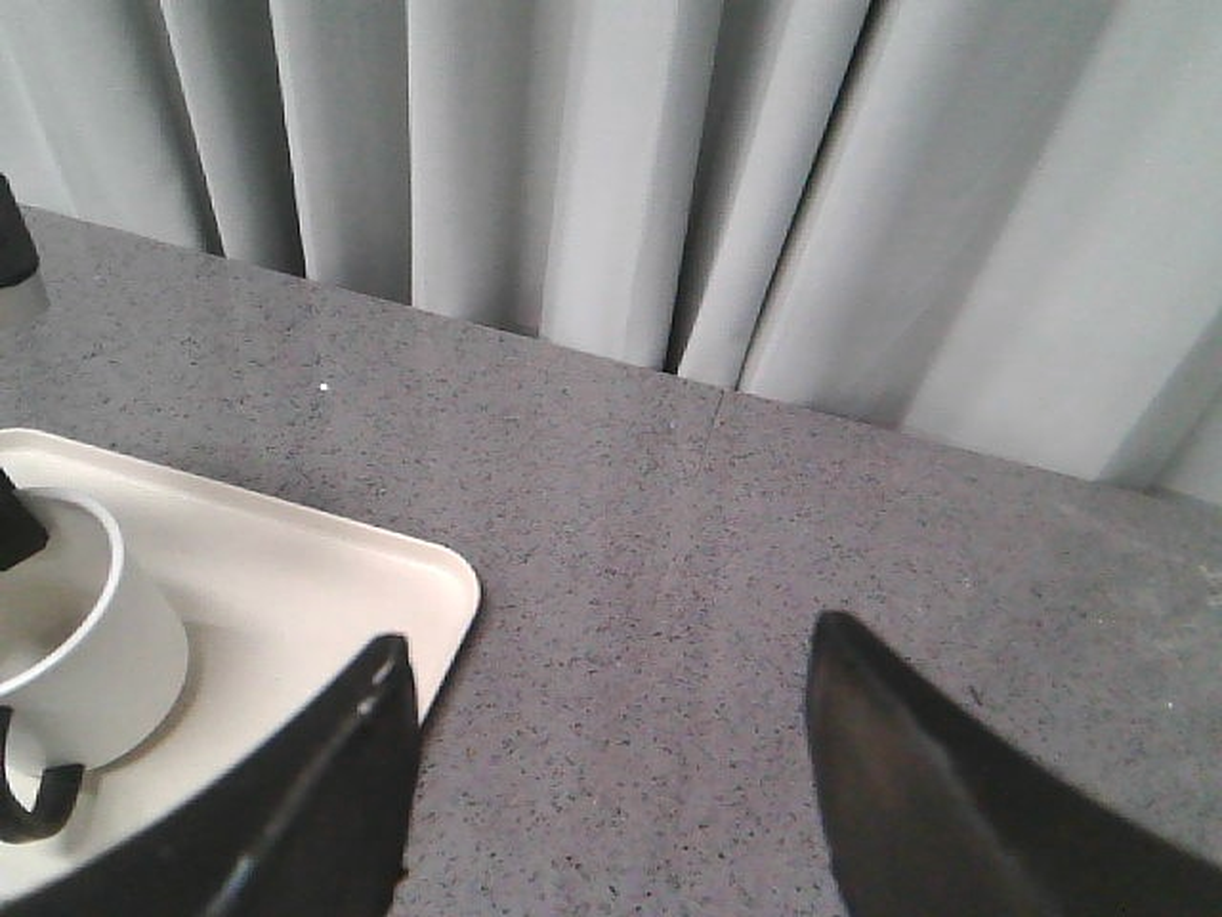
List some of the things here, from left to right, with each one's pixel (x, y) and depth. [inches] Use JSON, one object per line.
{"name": "white mug", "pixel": [92, 656], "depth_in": 13.7}
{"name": "white tray", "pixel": [272, 597], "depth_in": 18.6}

